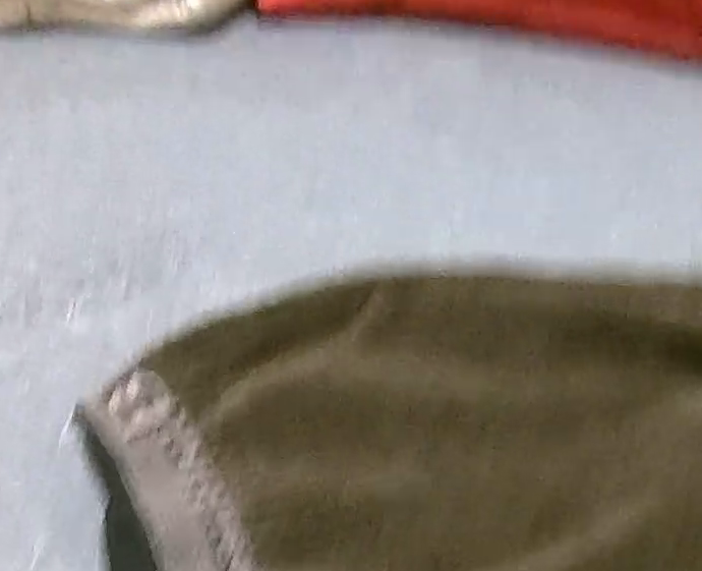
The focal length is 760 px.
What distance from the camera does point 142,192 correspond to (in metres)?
0.536

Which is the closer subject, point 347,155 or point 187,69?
point 347,155

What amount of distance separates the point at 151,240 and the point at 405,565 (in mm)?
295

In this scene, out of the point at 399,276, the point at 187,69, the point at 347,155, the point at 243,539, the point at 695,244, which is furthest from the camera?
the point at 187,69

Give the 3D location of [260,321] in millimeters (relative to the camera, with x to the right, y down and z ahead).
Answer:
(-43, 16, 364)

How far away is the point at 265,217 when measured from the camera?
1.655ft

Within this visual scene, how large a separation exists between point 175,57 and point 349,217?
0.386 m

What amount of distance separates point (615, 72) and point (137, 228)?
0.525 m

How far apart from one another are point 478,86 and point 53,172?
0.386 metres

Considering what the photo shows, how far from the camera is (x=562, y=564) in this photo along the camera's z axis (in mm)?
260

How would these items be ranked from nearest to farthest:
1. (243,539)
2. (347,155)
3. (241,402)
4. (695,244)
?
(243,539), (241,402), (695,244), (347,155)

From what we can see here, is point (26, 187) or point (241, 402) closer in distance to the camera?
point (241, 402)

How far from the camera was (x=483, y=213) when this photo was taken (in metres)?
0.509

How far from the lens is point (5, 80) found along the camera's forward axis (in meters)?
0.759

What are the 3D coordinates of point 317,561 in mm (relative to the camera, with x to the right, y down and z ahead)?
(-14, 103, 271)

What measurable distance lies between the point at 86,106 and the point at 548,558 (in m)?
0.594

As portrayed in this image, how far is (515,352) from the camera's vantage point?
0.348 metres

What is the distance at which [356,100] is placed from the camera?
66.4 cm

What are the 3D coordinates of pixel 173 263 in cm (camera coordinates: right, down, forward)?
(-11.0, -1.7, 46.4)

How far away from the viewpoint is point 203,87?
2.297 ft

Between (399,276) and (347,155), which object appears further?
(347,155)

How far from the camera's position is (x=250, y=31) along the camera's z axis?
0.836 m

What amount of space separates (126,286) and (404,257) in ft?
0.555
